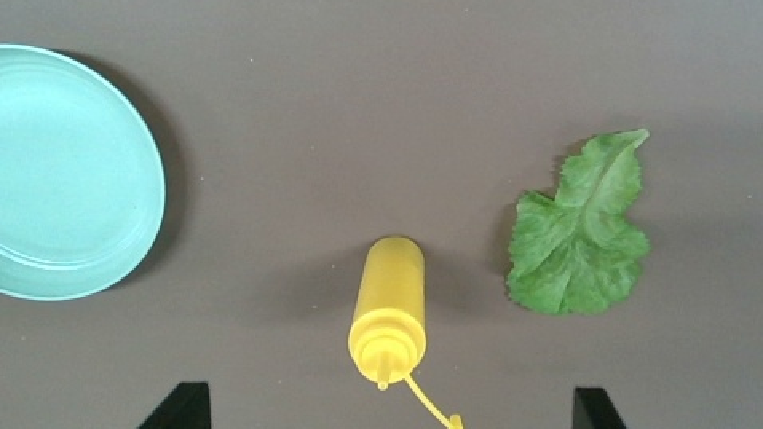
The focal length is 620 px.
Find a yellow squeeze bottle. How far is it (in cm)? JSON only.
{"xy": [387, 334], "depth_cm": 36.7}
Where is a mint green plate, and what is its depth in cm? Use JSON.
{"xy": [42, 161], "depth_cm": 47.3}
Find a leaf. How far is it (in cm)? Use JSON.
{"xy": [573, 249], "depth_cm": 50.1}
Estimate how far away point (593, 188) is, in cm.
48.3
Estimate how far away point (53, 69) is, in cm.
44.8
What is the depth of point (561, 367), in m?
0.543
